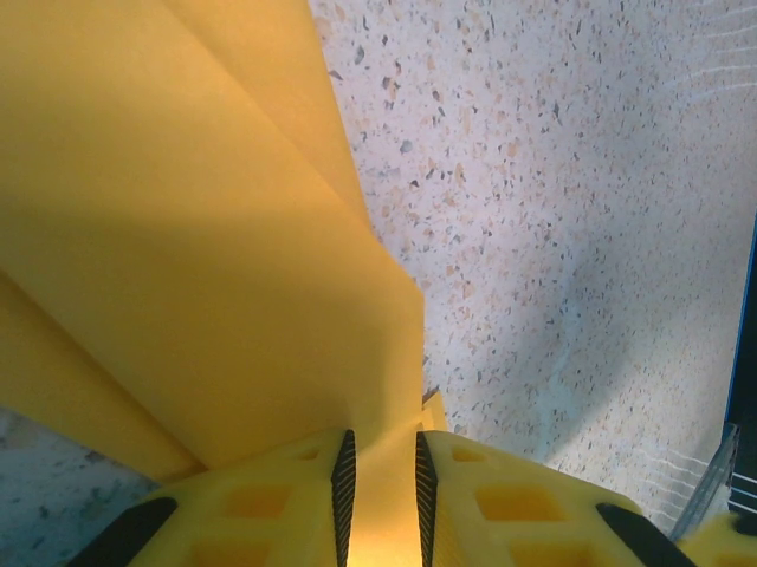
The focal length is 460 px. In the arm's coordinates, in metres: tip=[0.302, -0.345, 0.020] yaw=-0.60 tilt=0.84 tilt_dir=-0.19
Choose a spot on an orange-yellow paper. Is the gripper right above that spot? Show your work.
Orange-yellow paper: at (213, 260)
Going straight down, the gripper lands at: (363, 440)
Offset right in the picture ≈ -0.030 m
Offset up in the picture ≈ 0.041 m
Picture right, in the arm's axes = (cos(yaw), sin(yaw)) = (cos(-0.60), sin(-0.60)) = (0.825, -0.565)
Picture up, in the arm's axes = (-sin(yaw), cos(yaw)) = (0.565, 0.825)
Move = offset right × picture right + offset up × picture up = -0.030 × (0.825, -0.565) + 0.041 × (0.565, 0.825) = (-0.002, 0.051) m
Target = tip + move = (0.302, -0.345) + (-0.002, 0.051) = (0.300, -0.294) m
Distance to move = √((-0.002)² + 0.051²) = 0.051 m
Lined up (within 0.02 m)? 0.051 ≥ 0.02, so no
